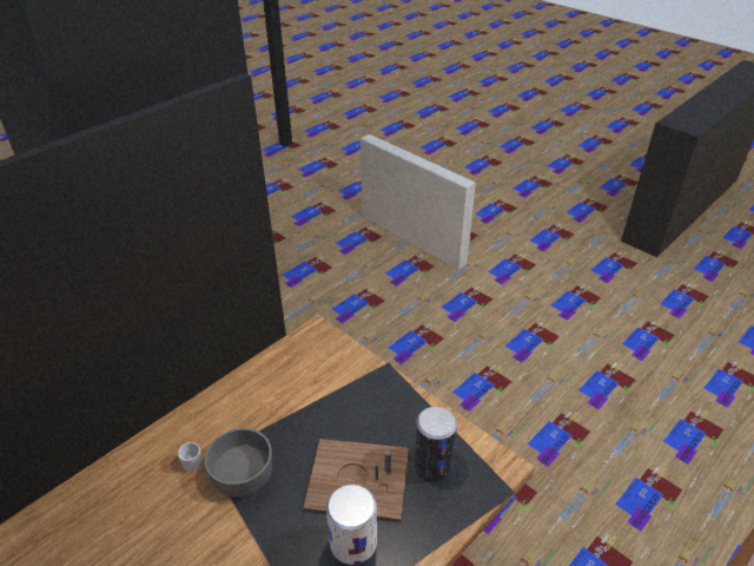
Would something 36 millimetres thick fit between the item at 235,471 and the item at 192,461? nope
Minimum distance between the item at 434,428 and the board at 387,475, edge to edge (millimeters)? 12
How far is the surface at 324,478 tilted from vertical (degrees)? 90
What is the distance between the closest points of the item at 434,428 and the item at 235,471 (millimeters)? 244
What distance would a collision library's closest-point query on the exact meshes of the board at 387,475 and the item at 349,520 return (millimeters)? 8
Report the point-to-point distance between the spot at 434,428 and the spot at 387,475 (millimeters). 137
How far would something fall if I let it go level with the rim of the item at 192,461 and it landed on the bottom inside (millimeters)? 30
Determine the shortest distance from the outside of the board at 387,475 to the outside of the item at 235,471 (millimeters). 69
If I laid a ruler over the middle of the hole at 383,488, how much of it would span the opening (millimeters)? 18
